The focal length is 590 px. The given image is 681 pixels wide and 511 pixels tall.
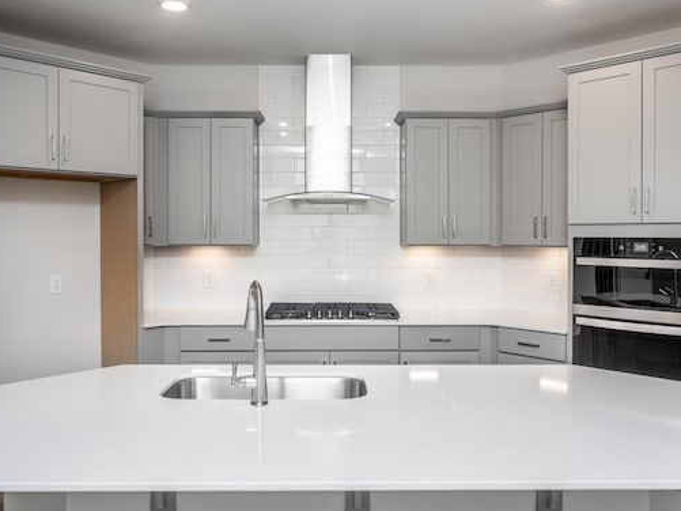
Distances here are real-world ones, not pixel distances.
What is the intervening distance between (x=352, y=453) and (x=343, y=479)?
5.5 inches

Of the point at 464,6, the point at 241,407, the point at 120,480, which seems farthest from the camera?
the point at 464,6

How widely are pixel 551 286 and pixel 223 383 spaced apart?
2.78m

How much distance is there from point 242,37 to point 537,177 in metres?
2.09

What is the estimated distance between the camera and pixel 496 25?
136 inches

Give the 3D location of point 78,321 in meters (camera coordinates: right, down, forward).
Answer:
(-1.74, 0.44, 3.87)

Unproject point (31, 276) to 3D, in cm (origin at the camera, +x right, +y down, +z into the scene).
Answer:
(-194, 13, 366)

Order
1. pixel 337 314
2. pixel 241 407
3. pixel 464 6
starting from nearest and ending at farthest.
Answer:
1. pixel 241 407
2. pixel 464 6
3. pixel 337 314

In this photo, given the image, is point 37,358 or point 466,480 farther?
point 37,358

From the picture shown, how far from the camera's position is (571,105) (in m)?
3.42

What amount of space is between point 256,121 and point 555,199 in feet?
6.76

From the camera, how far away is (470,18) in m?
3.34

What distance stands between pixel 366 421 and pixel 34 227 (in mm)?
2902

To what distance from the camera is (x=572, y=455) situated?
1.41 meters

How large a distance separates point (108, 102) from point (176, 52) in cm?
74

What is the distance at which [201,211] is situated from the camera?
13.0 feet

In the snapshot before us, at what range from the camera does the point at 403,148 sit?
4.15 metres

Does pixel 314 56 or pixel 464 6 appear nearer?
pixel 464 6

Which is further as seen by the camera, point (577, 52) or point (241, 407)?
point (577, 52)

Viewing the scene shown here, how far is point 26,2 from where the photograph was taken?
306cm

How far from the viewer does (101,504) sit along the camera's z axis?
1.66 meters

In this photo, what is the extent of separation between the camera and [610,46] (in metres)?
3.78

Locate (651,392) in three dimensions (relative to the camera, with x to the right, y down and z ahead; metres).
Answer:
(1.04, 0.46, 1.98)
